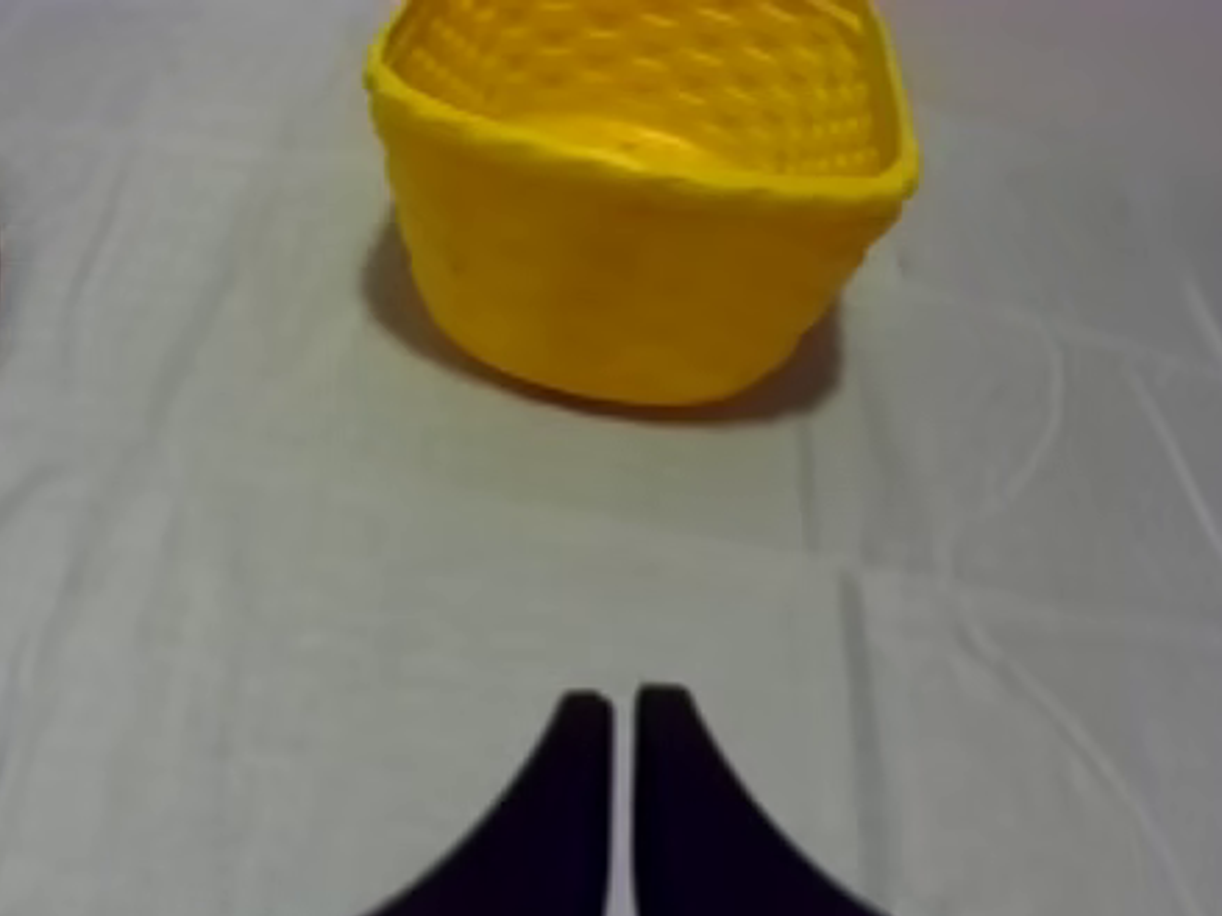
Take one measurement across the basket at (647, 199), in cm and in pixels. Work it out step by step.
True span ~ 15.9 cm
Edges: (393, 203), (906, 203)
Span in the image = 906 - 393 = 513 px
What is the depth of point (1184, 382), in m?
0.484
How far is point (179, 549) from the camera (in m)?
0.296
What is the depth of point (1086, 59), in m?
0.594
